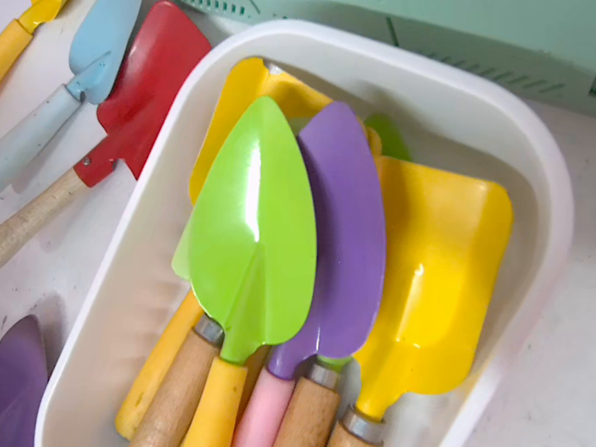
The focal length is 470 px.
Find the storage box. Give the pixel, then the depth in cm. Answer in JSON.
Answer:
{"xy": [320, 39], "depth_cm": 19.2}

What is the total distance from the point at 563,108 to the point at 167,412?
0.728ft

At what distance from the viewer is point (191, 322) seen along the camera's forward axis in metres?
0.238

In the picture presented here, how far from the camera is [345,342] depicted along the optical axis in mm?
197

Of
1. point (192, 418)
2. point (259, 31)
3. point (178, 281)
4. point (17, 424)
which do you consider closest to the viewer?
point (259, 31)

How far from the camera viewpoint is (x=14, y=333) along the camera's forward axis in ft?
0.987

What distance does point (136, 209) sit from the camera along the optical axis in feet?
0.708

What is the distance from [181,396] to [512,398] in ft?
0.492

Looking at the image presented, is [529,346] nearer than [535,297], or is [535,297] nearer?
[535,297]

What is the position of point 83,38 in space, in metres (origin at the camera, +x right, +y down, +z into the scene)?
(-0.158, -0.125, 0.333)

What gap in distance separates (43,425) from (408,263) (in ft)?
0.629

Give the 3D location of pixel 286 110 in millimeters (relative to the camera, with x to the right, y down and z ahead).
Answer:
(-7, -48, 219)

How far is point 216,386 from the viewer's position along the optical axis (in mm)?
208

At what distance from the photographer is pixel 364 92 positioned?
21.1 cm

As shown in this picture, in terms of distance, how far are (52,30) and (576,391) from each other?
0.403m

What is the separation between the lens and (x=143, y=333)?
249 mm

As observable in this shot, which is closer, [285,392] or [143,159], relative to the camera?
[285,392]

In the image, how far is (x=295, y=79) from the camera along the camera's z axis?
0.711 feet
